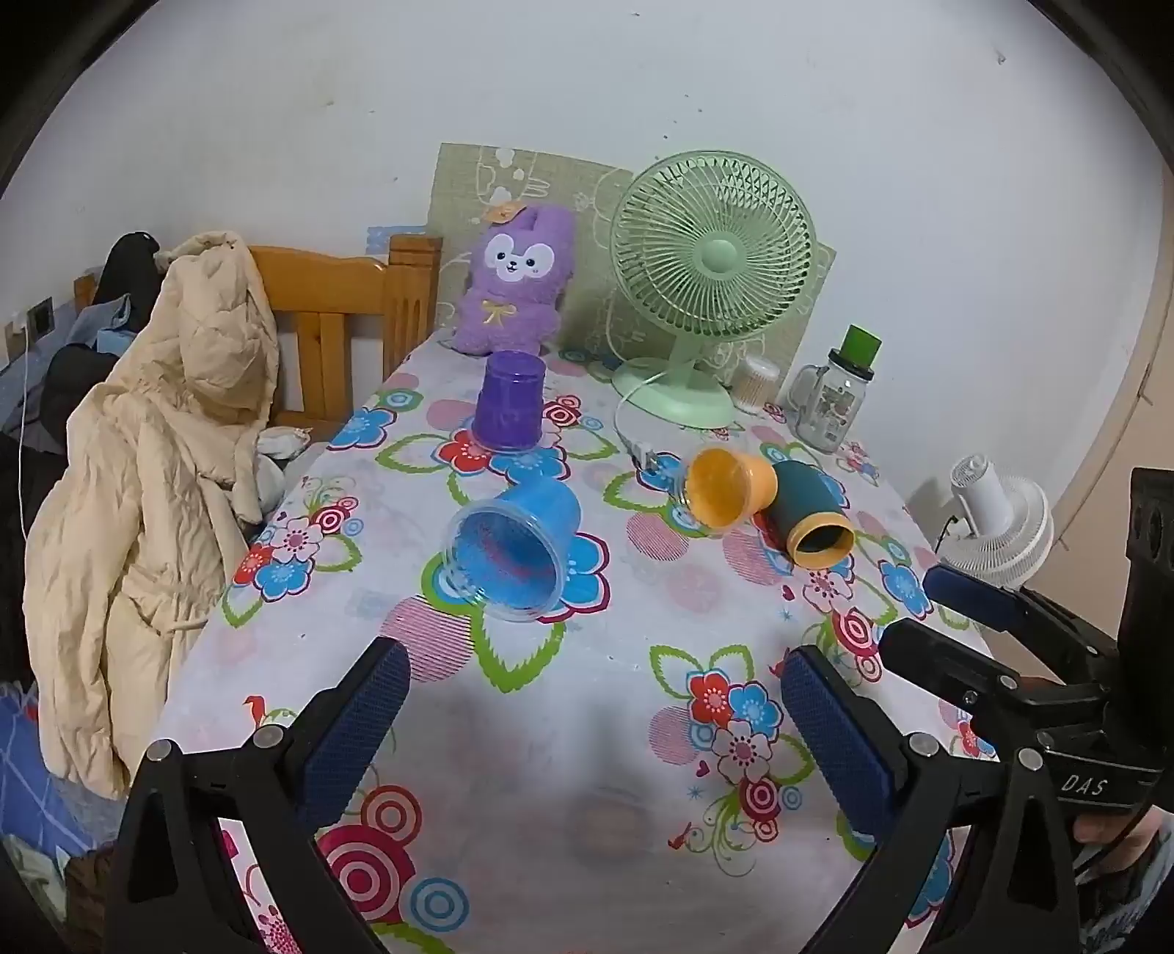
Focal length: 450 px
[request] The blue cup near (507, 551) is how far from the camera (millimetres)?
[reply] 292 mm
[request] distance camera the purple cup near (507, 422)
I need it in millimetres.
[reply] 385 mm
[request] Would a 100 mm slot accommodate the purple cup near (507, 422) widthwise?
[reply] yes
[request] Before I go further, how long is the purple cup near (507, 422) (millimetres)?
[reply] 92 mm
